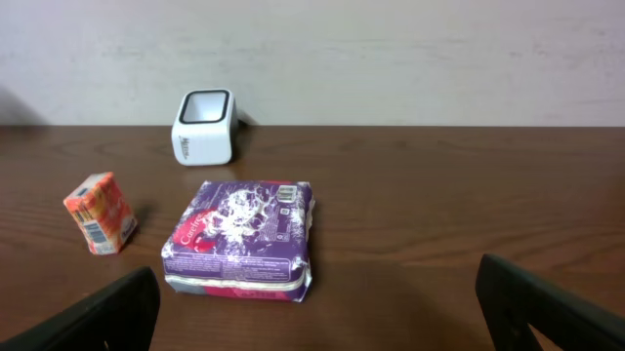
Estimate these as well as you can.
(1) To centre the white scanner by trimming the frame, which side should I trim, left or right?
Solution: right
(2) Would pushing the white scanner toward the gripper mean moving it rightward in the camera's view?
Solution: yes
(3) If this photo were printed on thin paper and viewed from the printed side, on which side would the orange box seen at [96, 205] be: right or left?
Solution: left
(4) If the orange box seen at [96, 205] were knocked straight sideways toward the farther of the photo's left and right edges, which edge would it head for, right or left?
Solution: right
